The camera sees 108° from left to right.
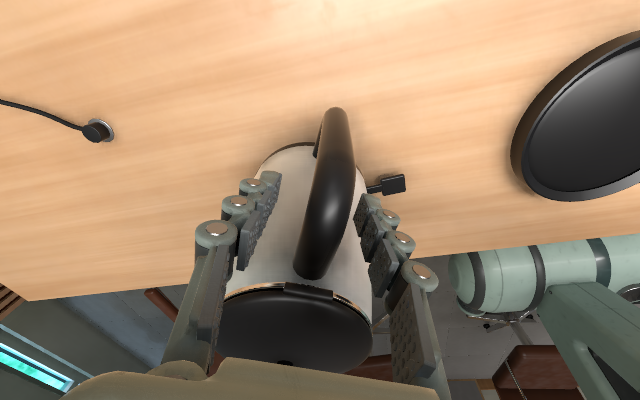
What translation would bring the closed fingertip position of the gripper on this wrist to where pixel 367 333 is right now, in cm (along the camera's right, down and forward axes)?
(3.2, 8.1, 0.3)

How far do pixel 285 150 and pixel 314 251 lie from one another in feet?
0.59

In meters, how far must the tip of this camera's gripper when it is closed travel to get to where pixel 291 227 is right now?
0.04

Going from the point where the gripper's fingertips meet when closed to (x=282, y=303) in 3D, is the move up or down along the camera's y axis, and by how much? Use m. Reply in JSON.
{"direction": "down", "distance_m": 0.054}

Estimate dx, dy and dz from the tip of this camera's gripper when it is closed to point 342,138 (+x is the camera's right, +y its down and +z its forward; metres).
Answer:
(0.015, -0.044, -0.004)

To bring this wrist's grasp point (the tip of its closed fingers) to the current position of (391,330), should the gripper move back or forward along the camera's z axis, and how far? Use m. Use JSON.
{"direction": "back", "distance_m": 0.056}

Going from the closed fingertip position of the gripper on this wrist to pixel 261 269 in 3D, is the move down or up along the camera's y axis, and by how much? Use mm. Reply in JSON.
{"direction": "down", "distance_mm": 39}

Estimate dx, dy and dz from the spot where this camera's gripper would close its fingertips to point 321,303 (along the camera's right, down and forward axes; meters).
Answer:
(0.002, 0.054, -0.013)

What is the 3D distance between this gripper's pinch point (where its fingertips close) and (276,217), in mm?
50

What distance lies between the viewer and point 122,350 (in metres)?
2.30

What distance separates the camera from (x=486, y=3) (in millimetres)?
212

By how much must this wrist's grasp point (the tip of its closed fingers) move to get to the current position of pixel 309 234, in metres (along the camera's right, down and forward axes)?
(-0.005, 0.012, -0.026)

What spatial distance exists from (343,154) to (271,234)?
82 mm

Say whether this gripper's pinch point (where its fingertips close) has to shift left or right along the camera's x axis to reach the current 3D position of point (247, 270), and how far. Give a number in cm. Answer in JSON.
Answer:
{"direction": "left", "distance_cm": 4.7}

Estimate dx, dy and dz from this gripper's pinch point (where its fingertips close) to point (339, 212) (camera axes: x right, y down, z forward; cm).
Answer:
(1.1, 0.0, -3.1)

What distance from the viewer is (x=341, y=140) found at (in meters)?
0.14

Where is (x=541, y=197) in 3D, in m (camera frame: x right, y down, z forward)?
(0.305, -0.003, 0.322)

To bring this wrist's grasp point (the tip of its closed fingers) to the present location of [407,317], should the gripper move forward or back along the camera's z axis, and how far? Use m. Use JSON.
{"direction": "back", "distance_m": 0.067}

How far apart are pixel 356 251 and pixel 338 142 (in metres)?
0.09

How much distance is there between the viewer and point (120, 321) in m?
2.03
